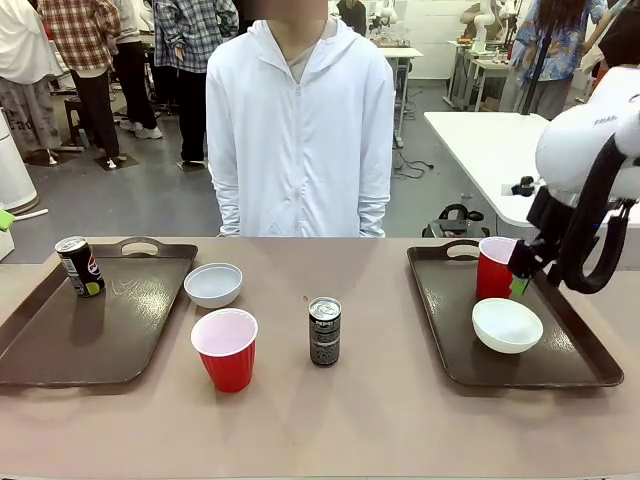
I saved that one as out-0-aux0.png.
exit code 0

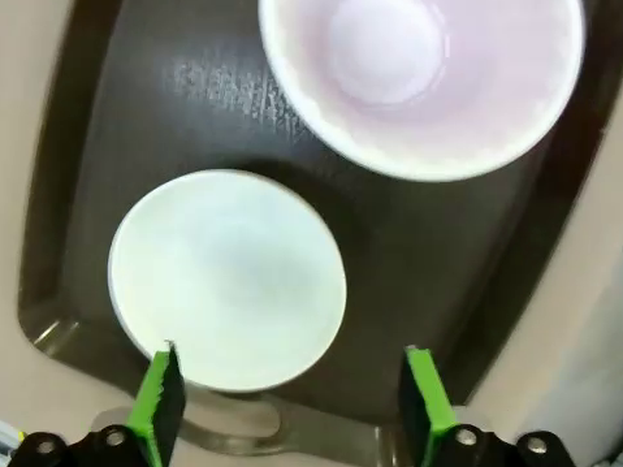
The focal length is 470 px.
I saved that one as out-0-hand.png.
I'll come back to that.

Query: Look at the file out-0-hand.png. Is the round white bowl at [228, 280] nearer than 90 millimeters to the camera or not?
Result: no
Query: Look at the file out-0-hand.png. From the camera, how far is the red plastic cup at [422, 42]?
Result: roughly 221 millimeters
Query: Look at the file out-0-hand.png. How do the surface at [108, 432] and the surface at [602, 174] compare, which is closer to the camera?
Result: the surface at [108, 432]
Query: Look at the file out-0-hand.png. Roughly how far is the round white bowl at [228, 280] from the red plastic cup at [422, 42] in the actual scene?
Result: roughly 152 millimeters
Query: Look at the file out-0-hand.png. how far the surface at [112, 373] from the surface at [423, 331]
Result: roughly 201 millimeters
